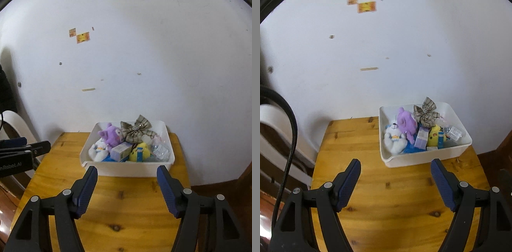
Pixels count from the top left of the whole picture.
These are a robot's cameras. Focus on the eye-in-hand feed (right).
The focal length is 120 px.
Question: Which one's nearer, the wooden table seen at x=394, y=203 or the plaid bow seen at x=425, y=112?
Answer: Should be the wooden table.

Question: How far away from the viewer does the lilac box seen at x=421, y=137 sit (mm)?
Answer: It's about 335mm away.

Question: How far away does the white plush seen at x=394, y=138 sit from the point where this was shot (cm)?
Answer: I'd say 38.0cm.

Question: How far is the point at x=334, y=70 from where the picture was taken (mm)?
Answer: Its depth is about 386mm.

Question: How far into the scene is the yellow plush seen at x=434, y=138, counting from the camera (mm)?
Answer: The camera is 369mm from the yellow plush seen at x=434, y=138.

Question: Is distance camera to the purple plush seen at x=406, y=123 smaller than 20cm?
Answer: no

